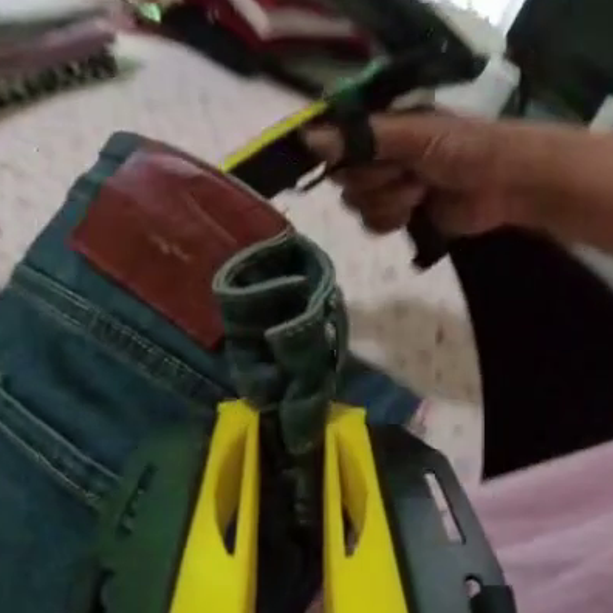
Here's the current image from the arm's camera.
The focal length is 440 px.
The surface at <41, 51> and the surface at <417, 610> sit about 27.1 in from each other.
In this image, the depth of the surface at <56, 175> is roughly 15.4 in.
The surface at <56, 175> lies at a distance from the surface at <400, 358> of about 14.5 in.
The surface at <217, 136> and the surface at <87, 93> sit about 8.4 in from each other.
